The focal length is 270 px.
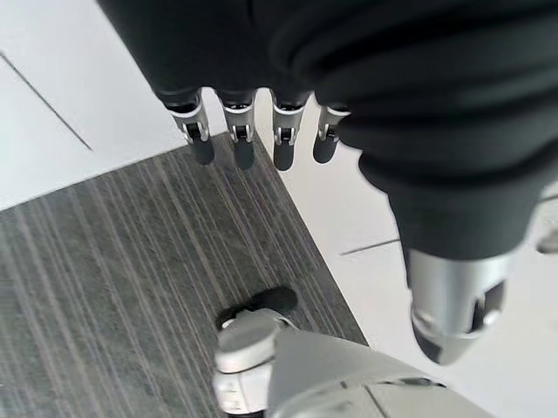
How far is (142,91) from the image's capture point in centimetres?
46.2

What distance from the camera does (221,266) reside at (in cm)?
64.9

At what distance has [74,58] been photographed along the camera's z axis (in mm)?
359

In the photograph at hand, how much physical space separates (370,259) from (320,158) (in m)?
0.357

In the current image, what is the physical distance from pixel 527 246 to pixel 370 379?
0.236 metres

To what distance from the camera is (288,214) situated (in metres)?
0.693

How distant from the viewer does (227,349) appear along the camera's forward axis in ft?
0.847

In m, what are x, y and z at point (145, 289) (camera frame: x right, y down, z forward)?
(-0.314, 0.147, 0.612)

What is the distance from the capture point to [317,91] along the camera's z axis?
2.51 inches

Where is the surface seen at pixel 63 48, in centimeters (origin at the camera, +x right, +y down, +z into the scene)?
(-27.9, -22.1, 33.9)

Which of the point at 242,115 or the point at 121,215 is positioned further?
the point at 121,215

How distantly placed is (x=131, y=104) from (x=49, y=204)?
350mm

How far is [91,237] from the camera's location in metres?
0.623

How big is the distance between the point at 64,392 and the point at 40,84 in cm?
56.5

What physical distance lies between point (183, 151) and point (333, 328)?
0.575 m

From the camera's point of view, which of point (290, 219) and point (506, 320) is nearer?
point (506, 320)

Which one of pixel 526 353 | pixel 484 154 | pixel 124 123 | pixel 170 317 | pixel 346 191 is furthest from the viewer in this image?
pixel 170 317

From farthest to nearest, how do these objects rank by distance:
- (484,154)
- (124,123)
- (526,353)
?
(124,123) → (526,353) → (484,154)

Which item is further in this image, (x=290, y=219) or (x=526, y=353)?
(x=290, y=219)

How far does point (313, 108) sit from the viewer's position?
447 mm

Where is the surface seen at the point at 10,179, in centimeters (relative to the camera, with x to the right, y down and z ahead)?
(-54.1, -8.7, 53.1)

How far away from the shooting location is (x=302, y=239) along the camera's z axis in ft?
2.237

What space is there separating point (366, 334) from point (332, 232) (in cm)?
26.6
